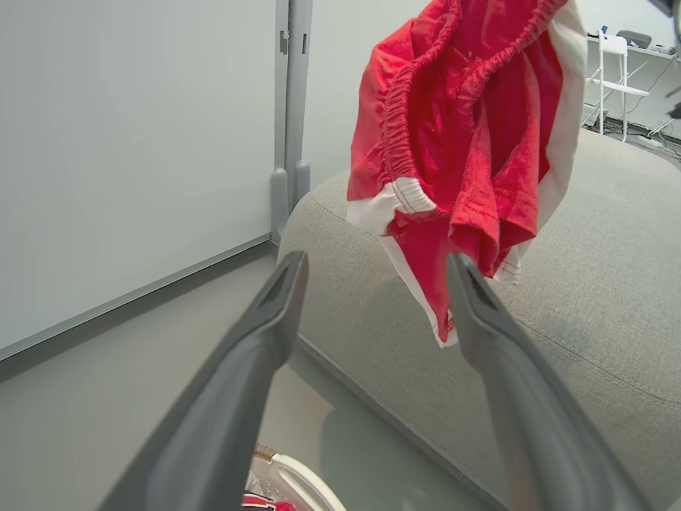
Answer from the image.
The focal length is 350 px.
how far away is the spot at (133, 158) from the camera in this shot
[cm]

~54.7 cm

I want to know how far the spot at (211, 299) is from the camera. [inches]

~29.9 in

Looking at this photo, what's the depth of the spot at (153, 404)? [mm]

~567 mm

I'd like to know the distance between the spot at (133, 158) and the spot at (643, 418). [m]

~0.713 m

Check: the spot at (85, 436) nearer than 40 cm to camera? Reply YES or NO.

NO

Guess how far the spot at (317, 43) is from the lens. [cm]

~69.2 cm

